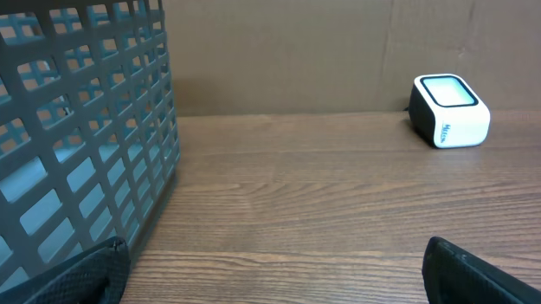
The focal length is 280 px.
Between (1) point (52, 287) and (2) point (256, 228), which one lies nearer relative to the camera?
(1) point (52, 287)

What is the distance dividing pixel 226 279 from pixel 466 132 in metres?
0.423

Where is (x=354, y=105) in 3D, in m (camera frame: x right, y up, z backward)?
(0.182, 0.101, -0.607)

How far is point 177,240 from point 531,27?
69.0 cm

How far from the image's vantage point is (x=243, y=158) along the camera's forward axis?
462 millimetres

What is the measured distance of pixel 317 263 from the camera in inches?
11.07

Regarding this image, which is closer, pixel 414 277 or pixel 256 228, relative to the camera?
pixel 414 277

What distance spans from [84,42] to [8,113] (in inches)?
2.83

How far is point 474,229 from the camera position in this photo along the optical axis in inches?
12.03

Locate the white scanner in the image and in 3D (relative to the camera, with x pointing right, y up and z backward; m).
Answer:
(448, 111), at (0.277, 0.063, -0.433)

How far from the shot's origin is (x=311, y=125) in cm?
55.0

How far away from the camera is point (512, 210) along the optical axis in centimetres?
32.8

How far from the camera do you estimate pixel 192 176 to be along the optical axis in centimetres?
42.5

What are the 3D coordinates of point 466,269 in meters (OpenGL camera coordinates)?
(0.051, -0.031, -0.072)

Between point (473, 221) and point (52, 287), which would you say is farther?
point (473, 221)

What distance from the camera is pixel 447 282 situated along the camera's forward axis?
80 mm

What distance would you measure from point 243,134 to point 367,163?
0.230m

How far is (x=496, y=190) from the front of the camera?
35.8 cm
